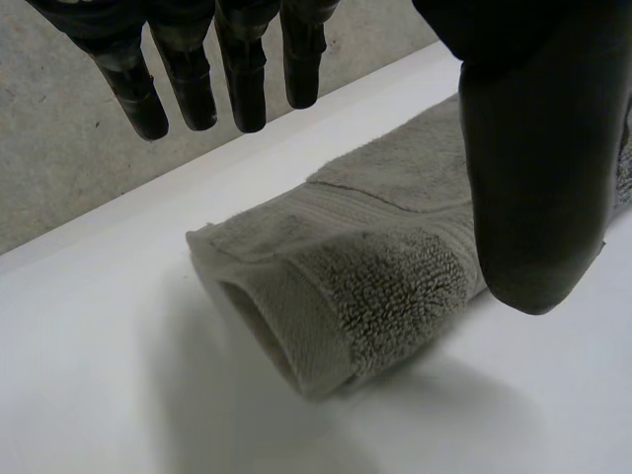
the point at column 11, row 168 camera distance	19.6 inches
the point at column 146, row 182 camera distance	23.2 inches
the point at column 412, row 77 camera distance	25.0 inches
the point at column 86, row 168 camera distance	21.4 inches
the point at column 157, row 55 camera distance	21.8 inches
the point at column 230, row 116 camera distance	24.9 inches
